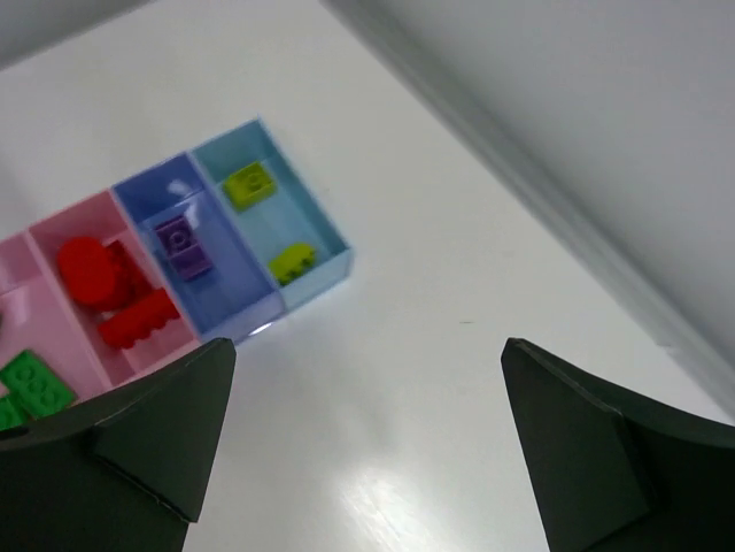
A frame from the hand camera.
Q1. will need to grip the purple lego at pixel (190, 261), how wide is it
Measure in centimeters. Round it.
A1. 3 centimeters.

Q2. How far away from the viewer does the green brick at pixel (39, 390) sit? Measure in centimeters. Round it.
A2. 38 centimeters.

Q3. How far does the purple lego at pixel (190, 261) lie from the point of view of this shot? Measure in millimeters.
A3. 418 millimeters.

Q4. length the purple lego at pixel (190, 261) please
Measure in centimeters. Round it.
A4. 6 centimeters.

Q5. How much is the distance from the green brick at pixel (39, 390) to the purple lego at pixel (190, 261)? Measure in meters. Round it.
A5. 0.17 meters.

